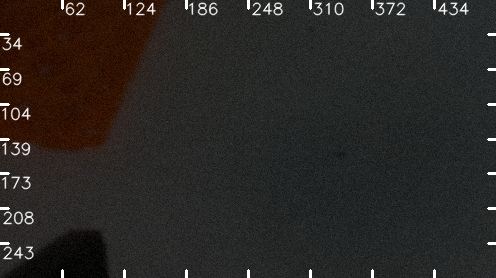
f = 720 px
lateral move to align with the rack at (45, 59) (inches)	left 7.1
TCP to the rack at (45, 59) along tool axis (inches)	13.5
